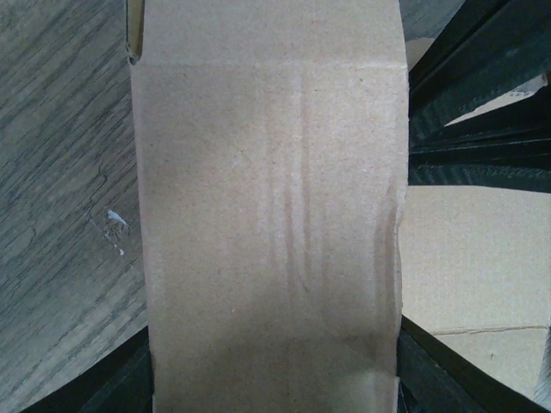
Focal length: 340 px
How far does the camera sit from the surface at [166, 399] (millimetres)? 71 millimetres
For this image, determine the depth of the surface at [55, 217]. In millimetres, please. 168 millimetres
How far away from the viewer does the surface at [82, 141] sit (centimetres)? 16.7 centimetres
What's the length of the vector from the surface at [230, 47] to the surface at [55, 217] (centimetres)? 14.7 centimetres
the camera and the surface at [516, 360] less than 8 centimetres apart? nope
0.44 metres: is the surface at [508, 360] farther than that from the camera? nope
